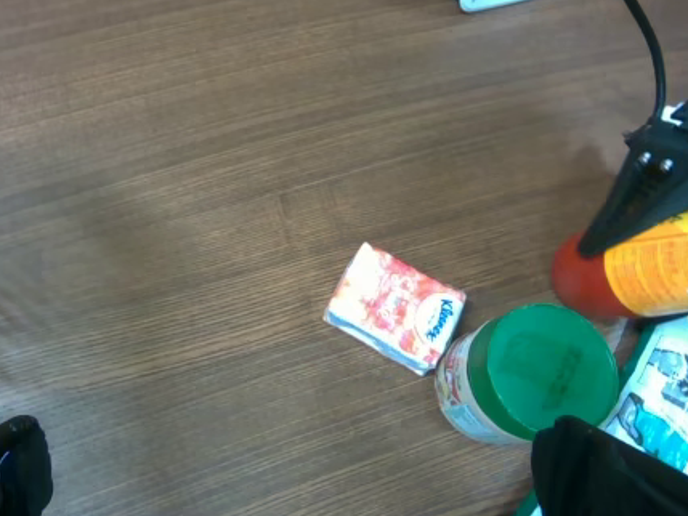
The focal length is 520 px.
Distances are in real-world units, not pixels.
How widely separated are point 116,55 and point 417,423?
1.135 ft

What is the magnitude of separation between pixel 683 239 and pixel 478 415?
0.138 m

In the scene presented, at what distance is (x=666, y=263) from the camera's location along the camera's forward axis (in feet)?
0.935

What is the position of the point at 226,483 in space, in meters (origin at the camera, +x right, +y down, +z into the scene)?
(-0.068, 0.130, 0.294)

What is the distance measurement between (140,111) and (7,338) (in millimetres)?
183

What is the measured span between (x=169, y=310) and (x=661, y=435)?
309 mm

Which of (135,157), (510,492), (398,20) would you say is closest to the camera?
(510,492)

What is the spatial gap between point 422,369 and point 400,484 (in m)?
0.068

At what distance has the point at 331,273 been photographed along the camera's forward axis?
349 millimetres

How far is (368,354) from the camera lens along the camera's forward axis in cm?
33.3

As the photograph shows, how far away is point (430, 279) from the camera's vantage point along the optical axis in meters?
0.332

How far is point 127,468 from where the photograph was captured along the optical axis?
288 mm

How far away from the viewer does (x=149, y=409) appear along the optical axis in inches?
11.87

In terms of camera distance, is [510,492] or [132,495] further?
[510,492]

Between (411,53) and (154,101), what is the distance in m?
0.207

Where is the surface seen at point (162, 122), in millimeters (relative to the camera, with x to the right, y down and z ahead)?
(-133, -99, 372)

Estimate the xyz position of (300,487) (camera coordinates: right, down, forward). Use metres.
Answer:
(-0.026, 0.133, 0.299)

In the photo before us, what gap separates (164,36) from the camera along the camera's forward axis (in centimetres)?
40.0

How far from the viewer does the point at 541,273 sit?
0.372 metres

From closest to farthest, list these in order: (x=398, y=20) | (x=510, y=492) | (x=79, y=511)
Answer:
(x=79, y=511) < (x=510, y=492) < (x=398, y=20)

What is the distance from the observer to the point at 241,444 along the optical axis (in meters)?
0.302

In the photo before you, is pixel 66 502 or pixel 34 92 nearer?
pixel 66 502

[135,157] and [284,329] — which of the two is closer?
[284,329]
